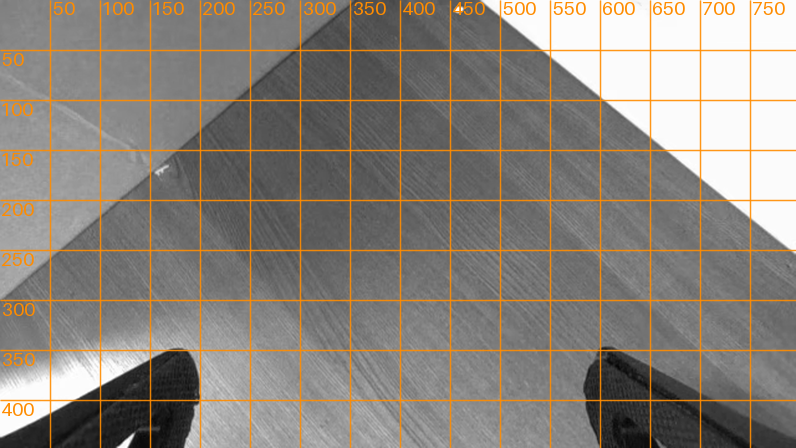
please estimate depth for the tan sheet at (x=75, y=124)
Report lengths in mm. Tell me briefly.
Roughly 384 mm from the viewpoint.

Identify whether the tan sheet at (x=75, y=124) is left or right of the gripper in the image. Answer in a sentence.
It's left for the tan sheet at (x=75, y=124).

